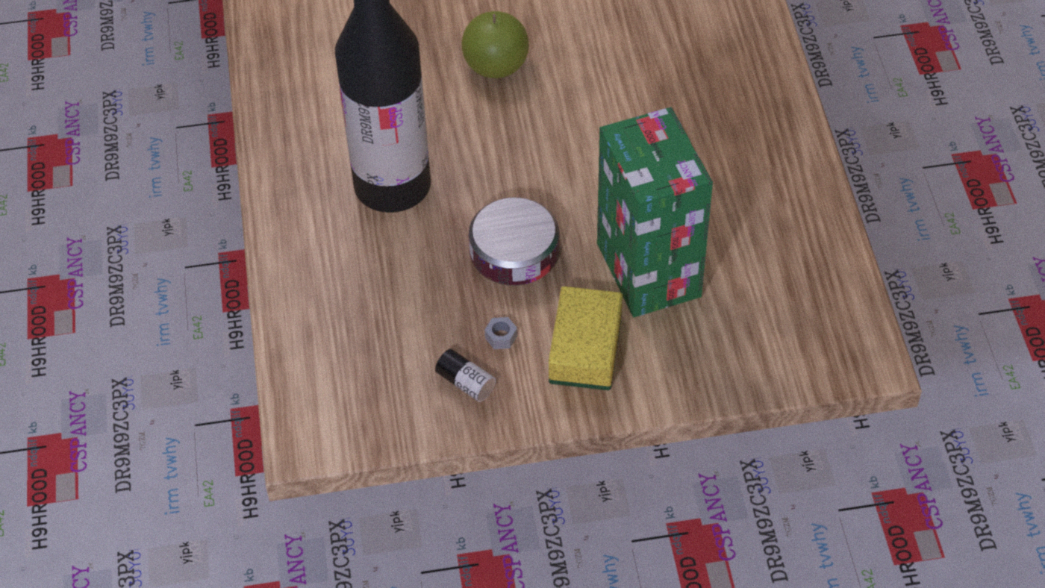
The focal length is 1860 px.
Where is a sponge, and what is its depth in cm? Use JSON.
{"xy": [585, 338], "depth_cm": 166.3}
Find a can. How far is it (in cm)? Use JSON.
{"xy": [514, 241], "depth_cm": 173.1}
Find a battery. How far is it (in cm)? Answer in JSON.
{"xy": [465, 374], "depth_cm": 165.4}
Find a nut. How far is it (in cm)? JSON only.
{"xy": [501, 326], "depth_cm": 170.9}
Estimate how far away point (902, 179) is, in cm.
262.3
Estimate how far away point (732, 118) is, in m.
1.865
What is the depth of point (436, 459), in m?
1.632
